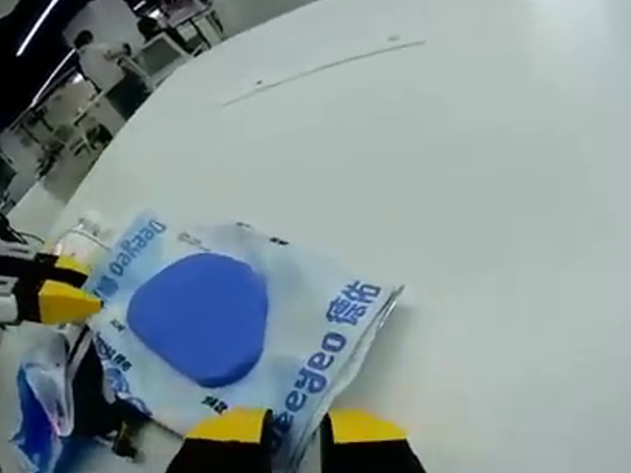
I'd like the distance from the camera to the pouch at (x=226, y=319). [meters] Roughly 0.160 m
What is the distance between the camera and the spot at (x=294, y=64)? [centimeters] Roughly 43.2 cm
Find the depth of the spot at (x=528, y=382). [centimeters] Roughly 10.6 cm
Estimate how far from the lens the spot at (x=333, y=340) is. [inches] Roughly 5.1 in
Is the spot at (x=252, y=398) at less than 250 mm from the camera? Yes
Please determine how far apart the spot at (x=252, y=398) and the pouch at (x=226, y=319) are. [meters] Roughly 0.047 m
